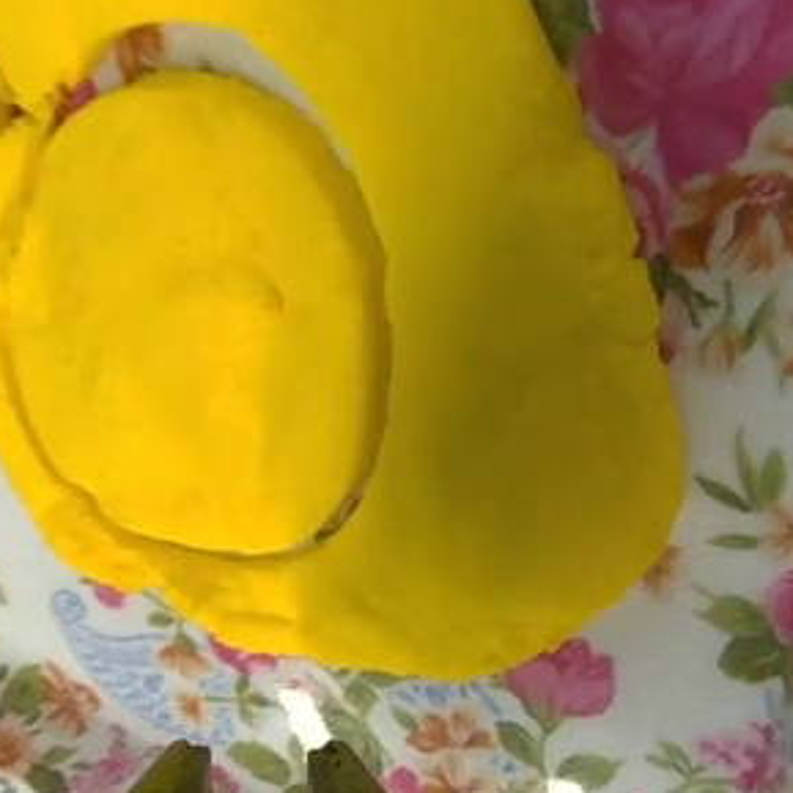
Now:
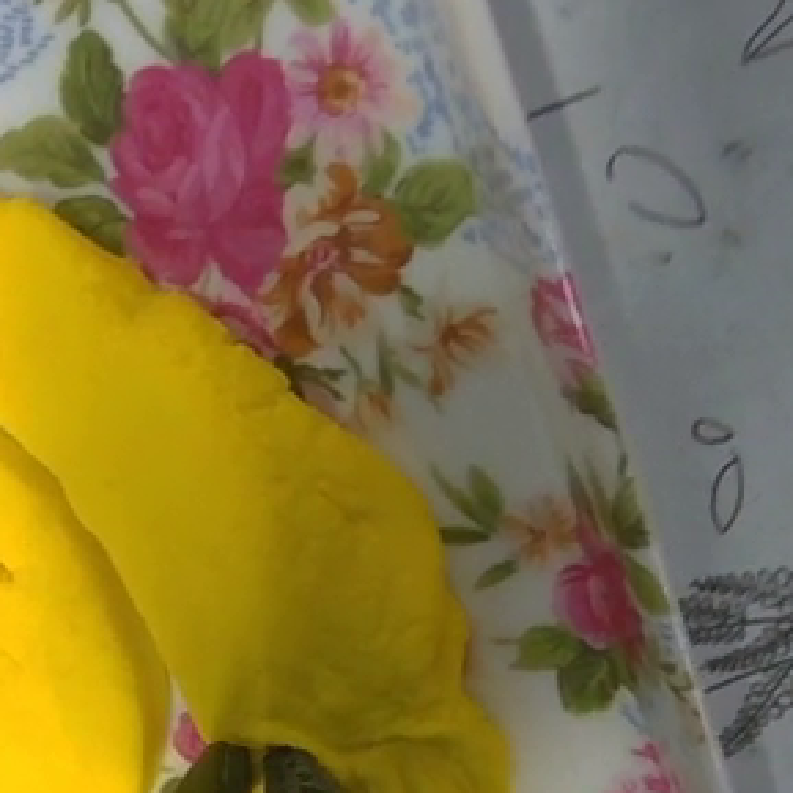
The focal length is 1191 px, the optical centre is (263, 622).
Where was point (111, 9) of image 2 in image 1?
out of view
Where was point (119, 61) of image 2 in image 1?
out of view
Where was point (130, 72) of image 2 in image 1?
out of view
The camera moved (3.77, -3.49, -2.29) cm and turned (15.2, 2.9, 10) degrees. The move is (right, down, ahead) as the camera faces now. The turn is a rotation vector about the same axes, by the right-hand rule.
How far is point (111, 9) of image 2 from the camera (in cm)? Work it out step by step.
Match in image 1: out of view, so can't triangulate
Depth by eye ≈ 13.1 cm
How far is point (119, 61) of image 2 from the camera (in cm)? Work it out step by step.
Match in image 1: out of view, so can't triangulate
Depth by eye ≈ 13.3 cm
